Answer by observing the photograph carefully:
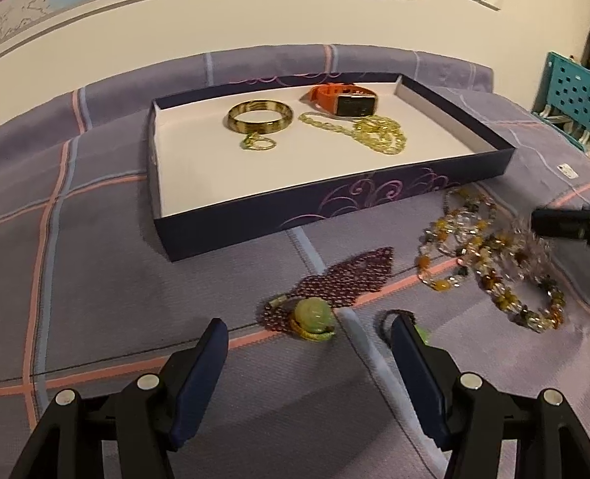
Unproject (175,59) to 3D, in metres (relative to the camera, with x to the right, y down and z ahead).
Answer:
(-0.151, -0.226, 0.310)

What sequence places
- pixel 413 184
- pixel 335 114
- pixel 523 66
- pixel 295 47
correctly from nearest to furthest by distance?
pixel 413 184, pixel 335 114, pixel 295 47, pixel 523 66

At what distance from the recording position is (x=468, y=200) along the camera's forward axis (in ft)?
0.68

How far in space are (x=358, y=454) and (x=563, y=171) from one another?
40.4 cm

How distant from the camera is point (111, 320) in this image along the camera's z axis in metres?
0.13

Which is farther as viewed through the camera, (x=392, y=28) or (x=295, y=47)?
(x=392, y=28)

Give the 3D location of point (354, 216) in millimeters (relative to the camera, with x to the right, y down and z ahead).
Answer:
(37, -14, 189)

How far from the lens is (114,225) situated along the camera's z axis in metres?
0.17

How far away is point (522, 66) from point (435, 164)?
0.72m

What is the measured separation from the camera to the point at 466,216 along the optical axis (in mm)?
194

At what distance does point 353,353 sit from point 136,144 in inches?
9.83

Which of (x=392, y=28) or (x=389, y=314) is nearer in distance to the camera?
(x=389, y=314)

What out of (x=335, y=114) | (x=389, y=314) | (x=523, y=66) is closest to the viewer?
(x=389, y=314)

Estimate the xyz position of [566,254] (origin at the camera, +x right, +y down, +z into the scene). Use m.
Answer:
(0.221, 0.011, 0.173)

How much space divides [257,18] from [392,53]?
0.730 ft

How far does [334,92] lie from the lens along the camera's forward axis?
313 millimetres

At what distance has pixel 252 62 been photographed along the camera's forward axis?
0.34m

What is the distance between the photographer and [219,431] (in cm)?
10.1

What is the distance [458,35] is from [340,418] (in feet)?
2.09

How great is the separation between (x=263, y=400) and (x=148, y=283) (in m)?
0.09

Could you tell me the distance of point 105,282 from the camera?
0.15 metres

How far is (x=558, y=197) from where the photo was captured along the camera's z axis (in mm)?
225
